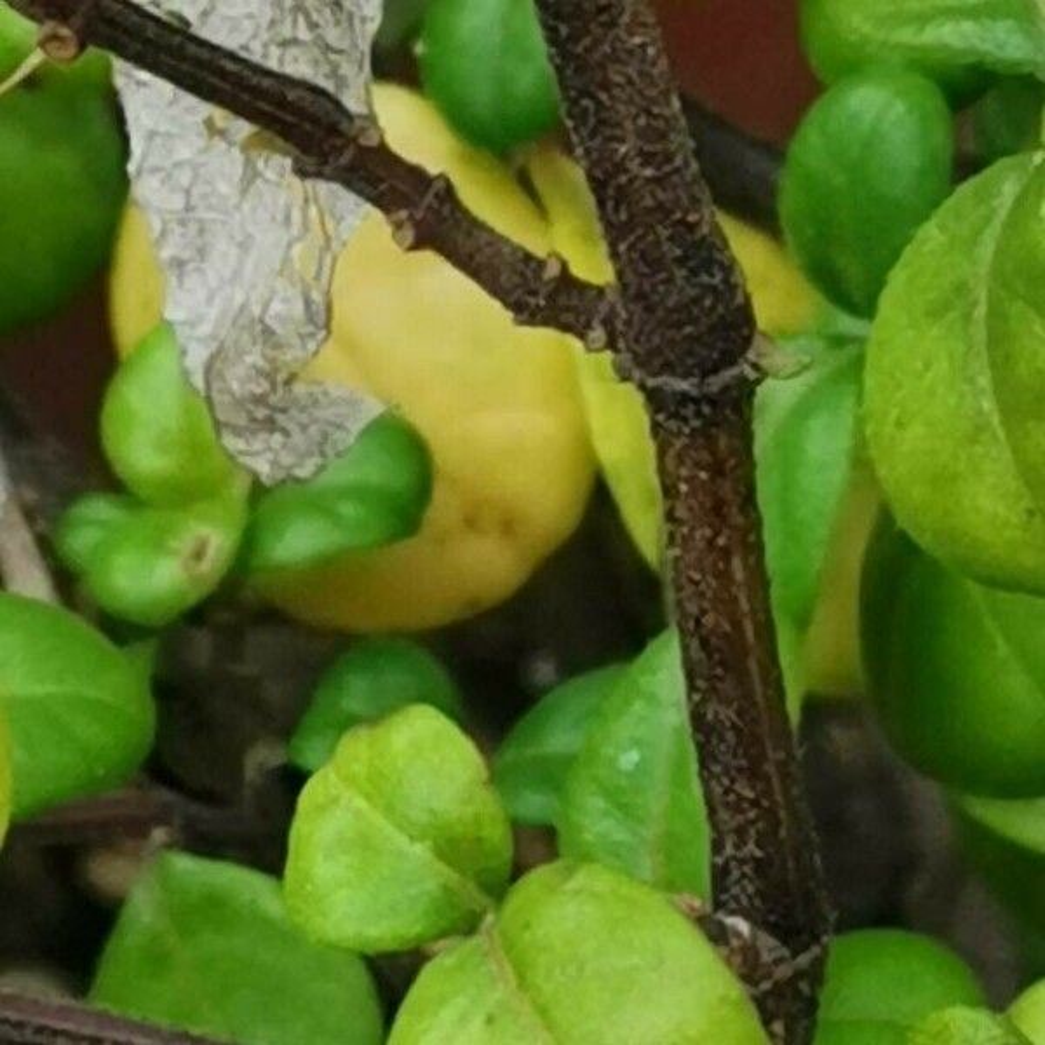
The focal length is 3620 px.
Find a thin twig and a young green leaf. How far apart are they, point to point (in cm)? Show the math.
Thin twig: pixel (140, 821), depth ≈ 17.0 cm
Young green leaf: pixel (803, 479), depth ≈ 14.9 cm
Difference in the image plane ≈ 3.3 cm
Depth difference = 17.0 - 14.9 = 2.1 cm
Total distance = √(difference in the image plane² + depth difference²) = √(3.3² + 2.1²) = 3.9 cm
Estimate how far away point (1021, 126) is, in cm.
16.9
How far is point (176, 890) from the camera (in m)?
0.16
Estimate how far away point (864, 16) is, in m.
0.16
